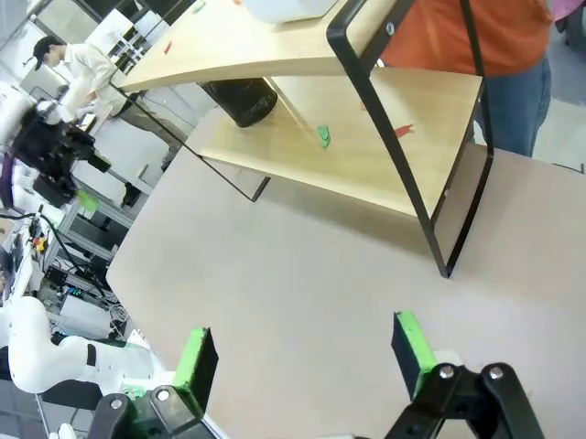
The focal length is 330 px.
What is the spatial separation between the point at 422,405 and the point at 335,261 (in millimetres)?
421

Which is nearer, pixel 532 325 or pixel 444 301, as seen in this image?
pixel 532 325

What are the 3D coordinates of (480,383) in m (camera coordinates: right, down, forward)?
(0.066, 0.052, 0.090)

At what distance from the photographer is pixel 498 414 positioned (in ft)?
0.24

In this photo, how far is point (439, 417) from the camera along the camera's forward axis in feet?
0.26

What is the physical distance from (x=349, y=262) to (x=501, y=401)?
409mm

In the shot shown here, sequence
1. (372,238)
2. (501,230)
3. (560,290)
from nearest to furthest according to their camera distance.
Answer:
(560,290), (501,230), (372,238)

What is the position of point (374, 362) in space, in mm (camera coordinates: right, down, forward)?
(113, 168, 387)

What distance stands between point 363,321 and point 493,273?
0.18 m

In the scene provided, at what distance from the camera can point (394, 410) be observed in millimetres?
343

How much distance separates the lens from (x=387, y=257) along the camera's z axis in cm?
44.8

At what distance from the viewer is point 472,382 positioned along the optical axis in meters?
0.09

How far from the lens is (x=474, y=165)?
41.9cm

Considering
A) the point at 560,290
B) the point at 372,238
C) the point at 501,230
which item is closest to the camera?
the point at 560,290

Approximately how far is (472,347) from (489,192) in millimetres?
209

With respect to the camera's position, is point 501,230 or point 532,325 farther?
point 501,230

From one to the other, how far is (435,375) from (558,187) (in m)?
0.41

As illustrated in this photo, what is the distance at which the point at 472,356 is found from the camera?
0.31m

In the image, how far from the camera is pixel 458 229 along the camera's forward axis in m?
0.40

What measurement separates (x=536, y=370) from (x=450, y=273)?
6.52 inches

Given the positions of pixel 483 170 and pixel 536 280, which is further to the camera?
pixel 483 170

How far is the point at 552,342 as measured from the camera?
261mm

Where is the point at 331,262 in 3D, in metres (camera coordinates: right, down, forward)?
(0.073, 0.050, 0.507)
